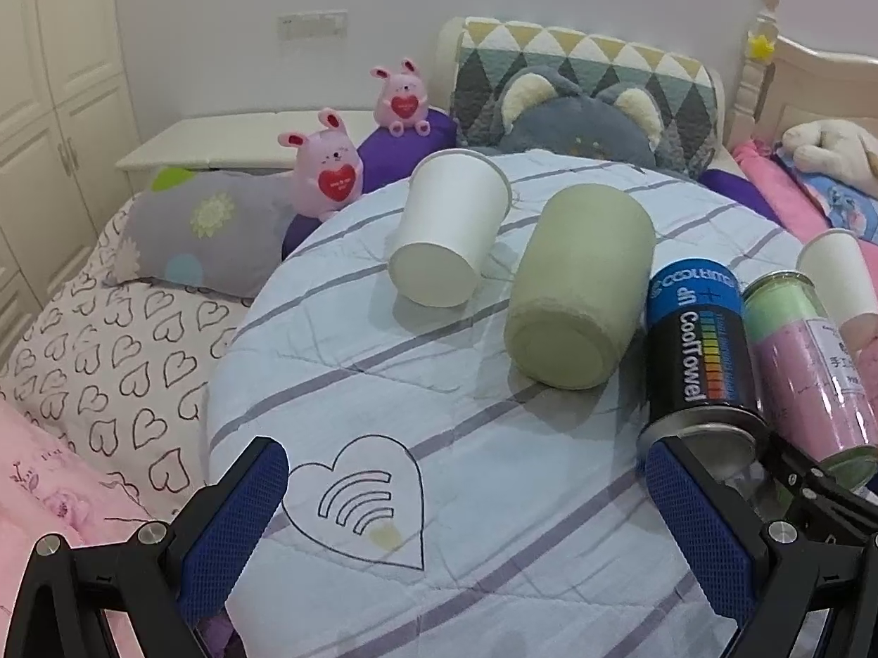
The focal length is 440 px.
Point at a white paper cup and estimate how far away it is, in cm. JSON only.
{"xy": [446, 240], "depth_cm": 23.0}
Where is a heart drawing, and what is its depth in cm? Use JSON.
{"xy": [361, 501], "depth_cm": 16.9}
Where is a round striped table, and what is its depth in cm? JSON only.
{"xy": [475, 555], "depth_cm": 15.6}
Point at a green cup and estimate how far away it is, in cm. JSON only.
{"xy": [580, 297], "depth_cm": 18.9}
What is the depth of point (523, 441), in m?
0.197
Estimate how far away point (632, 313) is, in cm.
20.6
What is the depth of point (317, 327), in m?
0.240
